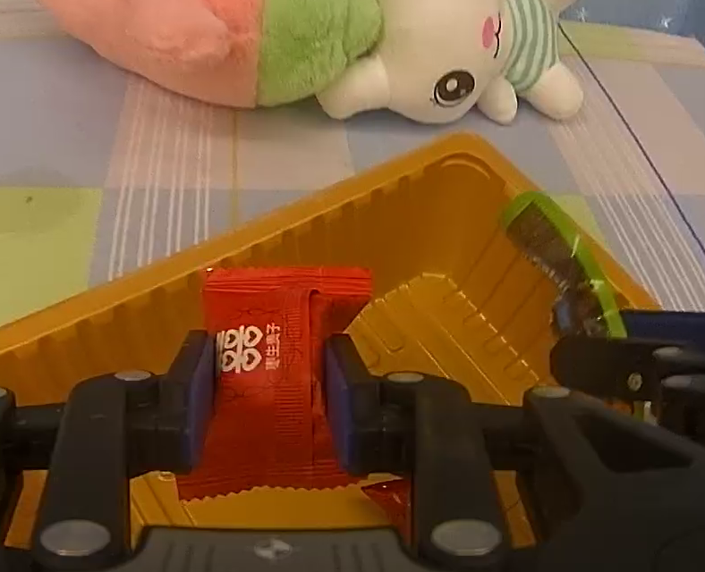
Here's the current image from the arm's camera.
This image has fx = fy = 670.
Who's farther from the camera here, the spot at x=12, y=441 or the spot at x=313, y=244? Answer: The spot at x=313, y=244
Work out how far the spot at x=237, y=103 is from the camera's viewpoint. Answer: 0.388 m
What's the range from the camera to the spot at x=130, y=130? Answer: 0.397 m
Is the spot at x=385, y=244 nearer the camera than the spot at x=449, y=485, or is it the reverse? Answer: The spot at x=449, y=485
